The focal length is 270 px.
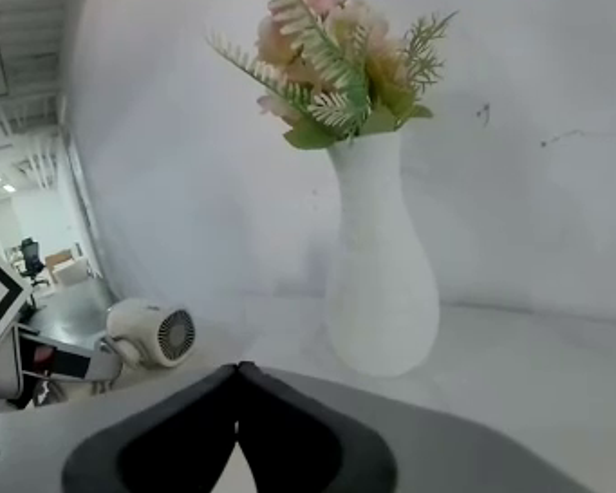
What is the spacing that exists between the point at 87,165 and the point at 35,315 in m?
2.168

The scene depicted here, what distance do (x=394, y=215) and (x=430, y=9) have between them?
0.243 metres

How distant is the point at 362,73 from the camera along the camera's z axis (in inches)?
6.27

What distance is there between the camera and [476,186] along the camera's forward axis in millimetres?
288

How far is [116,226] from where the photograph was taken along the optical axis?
1.375 m

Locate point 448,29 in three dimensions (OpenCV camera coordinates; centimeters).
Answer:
(16.2, -22.1, 23.6)

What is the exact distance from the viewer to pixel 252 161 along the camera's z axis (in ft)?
1.586

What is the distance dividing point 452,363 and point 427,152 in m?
0.223

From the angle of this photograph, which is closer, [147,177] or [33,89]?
[147,177]

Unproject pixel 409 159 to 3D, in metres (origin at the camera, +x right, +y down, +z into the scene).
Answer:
(0.124, -0.101, 0.321)

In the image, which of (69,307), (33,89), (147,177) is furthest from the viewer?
(69,307)

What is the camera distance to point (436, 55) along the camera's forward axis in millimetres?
255

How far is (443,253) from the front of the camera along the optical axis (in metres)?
0.335

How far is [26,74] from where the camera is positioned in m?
1.405

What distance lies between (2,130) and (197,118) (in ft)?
12.127

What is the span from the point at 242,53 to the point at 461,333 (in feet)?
1.696

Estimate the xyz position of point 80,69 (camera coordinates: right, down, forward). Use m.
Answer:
(-1.310, -1.077, 1.066)

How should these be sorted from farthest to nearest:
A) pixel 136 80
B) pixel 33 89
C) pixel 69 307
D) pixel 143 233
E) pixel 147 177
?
pixel 69 307
pixel 33 89
pixel 143 233
pixel 147 177
pixel 136 80

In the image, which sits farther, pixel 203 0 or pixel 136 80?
pixel 136 80

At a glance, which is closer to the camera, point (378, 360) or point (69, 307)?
point (378, 360)

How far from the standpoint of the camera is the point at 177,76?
53.1cm

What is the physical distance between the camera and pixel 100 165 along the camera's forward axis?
1.256 metres

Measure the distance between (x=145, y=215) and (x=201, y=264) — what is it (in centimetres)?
42.7
